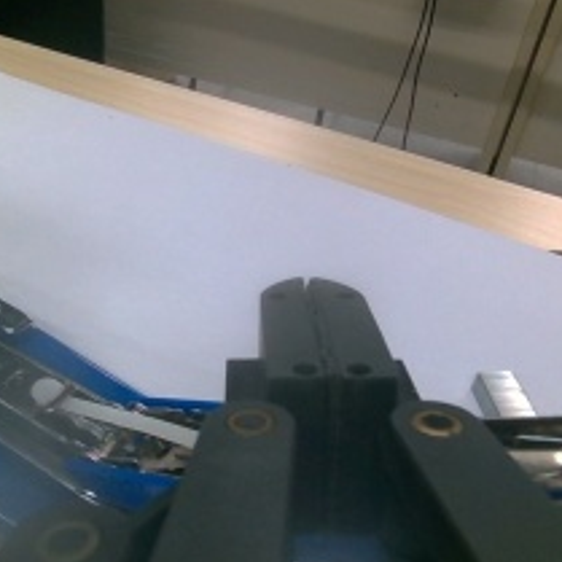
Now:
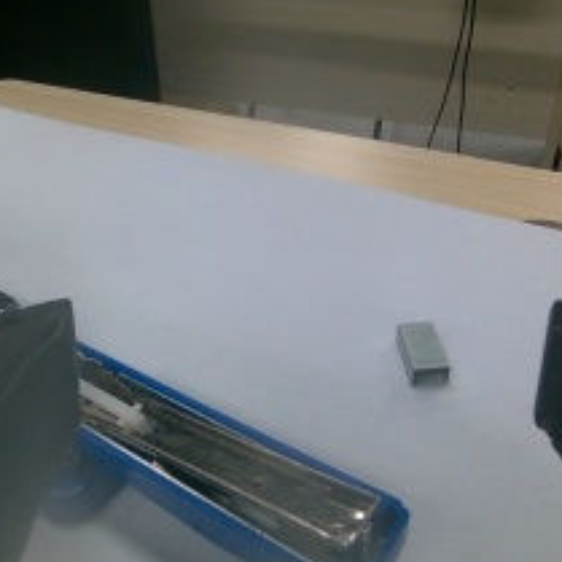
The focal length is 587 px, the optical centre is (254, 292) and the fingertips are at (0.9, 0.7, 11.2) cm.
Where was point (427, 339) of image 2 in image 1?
[513, 392]
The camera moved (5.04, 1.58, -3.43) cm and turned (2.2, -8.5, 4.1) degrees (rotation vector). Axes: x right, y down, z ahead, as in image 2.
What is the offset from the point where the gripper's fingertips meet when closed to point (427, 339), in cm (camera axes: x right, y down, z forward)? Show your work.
In image 1: (513, 392)
Lens distortion: small
With the camera's turn undone = (513, 392) rotated by (-2.2, 8.5, -4.1) degrees = (636, 401)
Shift in x = 636 - 427 = 209 px
Pixels from centre = 636 - 254 = 382 px
Depth = (focal length * move right - pixels from centre * move ahead) / shift = (587 * 5.04 - 382 * (-3.43)) / 209 = (2958.48 - (-1310.26)) / 209 = 4268.74 / 209 = 20.4 cm
Right of the camera = (x - centre x) * depth / focal length = (427 - 254) * 20.4 / 587 = 6.0 cm
Down from the camera = (y - centre y) * depth / focal length = (339 - 292) * 20.4 / 587 = 1.6 cm
From the fingertips = (right, down, depth) - fingertips = (6.0, 1.6, 20.4) - (0.9, 0.7, 11.2) = (5.1, 0.9, 9.2) cm
Between the fingers? no
